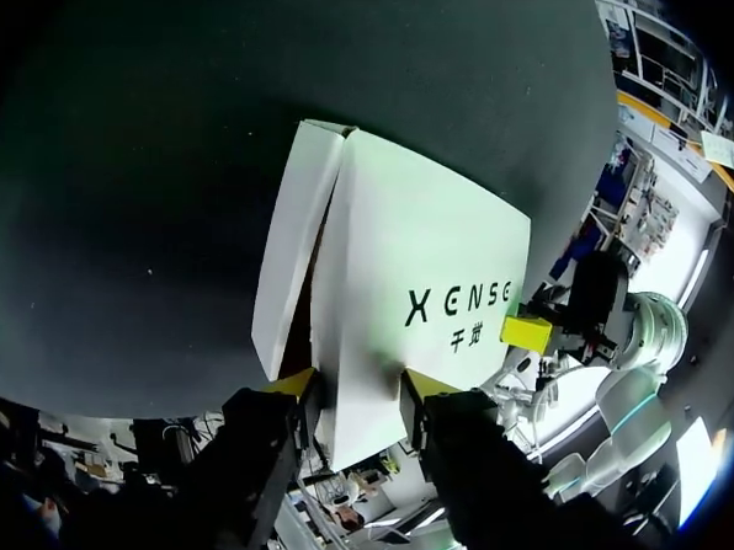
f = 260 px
[request] Which has the larger distance to the camera, the surface at (325, 58) or the surface at (558, 181)? Reply in plain English.
[reply] Of the surface at (325, 58) and the surface at (558, 181), the more remote from the camera is the surface at (558, 181).
[request] Tell me the distance between the surface at (325, 58) and the surface at (358, 84). Report lengths in m. Reply in plain English.
[reply] The actual distance between the surface at (325, 58) and the surface at (358, 84) is close to 0.022 m.
[request] Which is farther from the spot the photo was taken from, the surface at (484, 416) or the surface at (541, 213)? Reply in plain English.
[reply] Comparing the surface at (541, 213) and the surface at (484, 416), the more distant object is the surface at (541, 213).
[request] Find the distance between the surface at (377, 338) and the surface at (558, 181). Report lengths in m. Reply in plain English.
[reply] Straight-line distance, the surface at (377, 338) to the surface at (558, 181): 0.358 m.
[request] distance camera the surface at (358, 84)
Report lengths in m. Reply in plain English.
[reply] The camera is separated from the surface at (358, 84) by 0.101 m.
[request] Estimate, in the real 3D scene, the distance from the surface at (541, 213) to the surface at (484, 416). Report lengths in m. Reply in plain English.
[reply] The actual distance between the surface at (541, 213) and the surface at (484, 416) is close to 0.342 m.
[request] The surface at (377, 338) — depth in m? Reply in plain English.
[reply] In camera coordinates, the surface at (377, 338) has a depth of 0.101 m.
[request] i need the depth for the surface at (323, 85)
Report lengths in m. Reply in plain English.
[reply] The distance from the camera to the surface at (323, 85) is 0.094 m.
